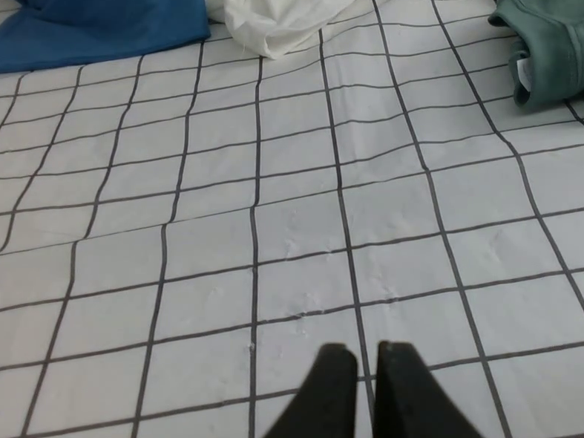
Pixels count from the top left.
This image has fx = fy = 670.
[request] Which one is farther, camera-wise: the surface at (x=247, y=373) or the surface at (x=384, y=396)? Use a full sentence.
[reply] Measured from the camera, the farther of the surface at (x=247, y=373) and the surface at (x=384, y=396) is the surface at (x=247, y=373).
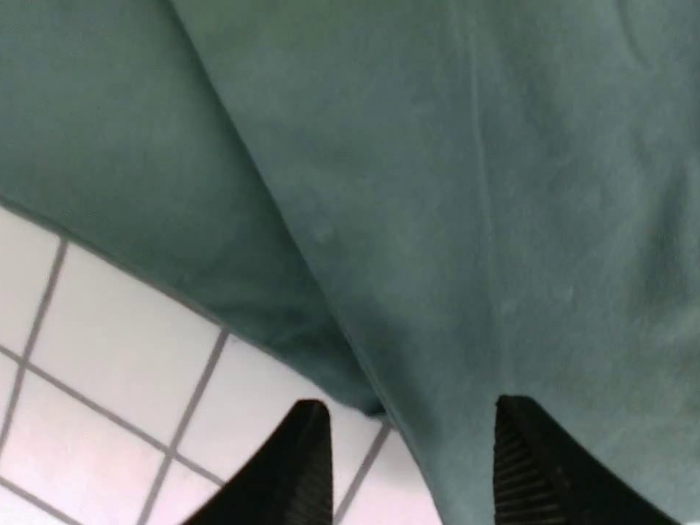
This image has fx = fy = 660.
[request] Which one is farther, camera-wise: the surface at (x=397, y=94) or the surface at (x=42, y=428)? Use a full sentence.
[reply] Measured from the camera, the farther of the surface at (x=397, y=94) and the surface at (x=42, y=428) is the surface at (x=42, y=428).
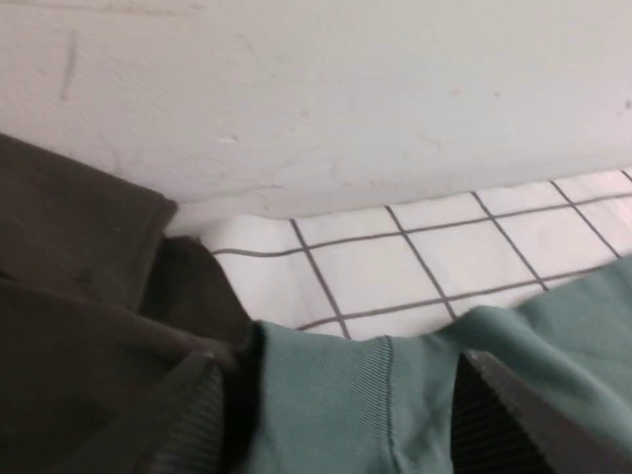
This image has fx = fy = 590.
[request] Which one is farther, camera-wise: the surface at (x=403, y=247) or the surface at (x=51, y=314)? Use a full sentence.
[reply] Measured from the camera, the farther of the surface at (x=403, y=247) and the surface at (x=51, y=314) is the surface at (x=403, y=247).
